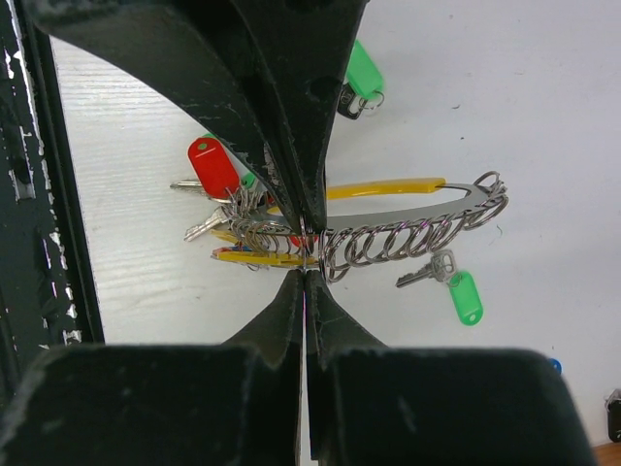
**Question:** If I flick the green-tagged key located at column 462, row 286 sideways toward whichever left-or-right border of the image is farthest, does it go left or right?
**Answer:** left

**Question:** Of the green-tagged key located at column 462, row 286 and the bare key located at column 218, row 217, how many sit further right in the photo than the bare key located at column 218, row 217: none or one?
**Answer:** one

